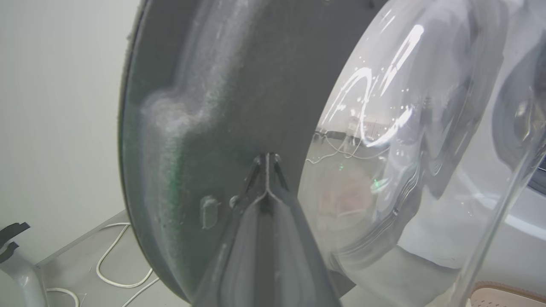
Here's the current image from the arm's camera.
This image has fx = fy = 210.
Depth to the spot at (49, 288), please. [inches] I'd estimate 23.5 inches.
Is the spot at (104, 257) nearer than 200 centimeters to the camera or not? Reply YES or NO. YES
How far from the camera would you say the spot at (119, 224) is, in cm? Approximately 82.4 centimeters.
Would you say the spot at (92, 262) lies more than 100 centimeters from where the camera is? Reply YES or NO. NO
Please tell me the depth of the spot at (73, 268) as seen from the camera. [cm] Roughly 65.9 centimeters from the viewpoint.
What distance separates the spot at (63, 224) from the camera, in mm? I'd say 681 millimeters.
